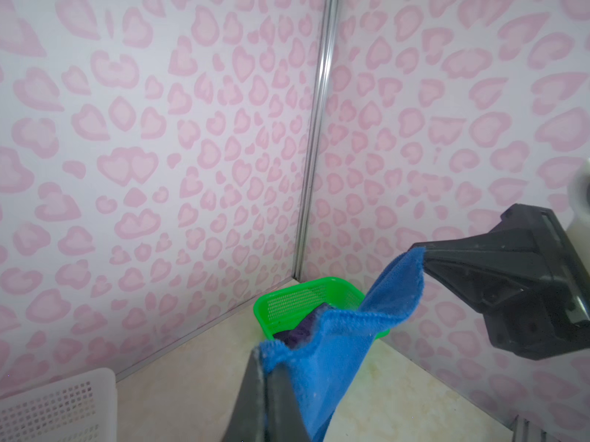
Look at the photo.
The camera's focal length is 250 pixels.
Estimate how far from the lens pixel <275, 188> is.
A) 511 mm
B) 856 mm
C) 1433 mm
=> B)
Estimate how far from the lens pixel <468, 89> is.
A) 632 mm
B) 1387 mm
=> A)
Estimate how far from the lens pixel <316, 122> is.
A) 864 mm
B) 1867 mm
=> A)
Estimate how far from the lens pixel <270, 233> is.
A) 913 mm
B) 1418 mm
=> A)
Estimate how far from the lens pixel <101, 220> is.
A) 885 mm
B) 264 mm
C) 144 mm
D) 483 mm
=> D)
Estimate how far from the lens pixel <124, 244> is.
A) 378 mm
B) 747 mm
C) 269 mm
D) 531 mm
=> D)
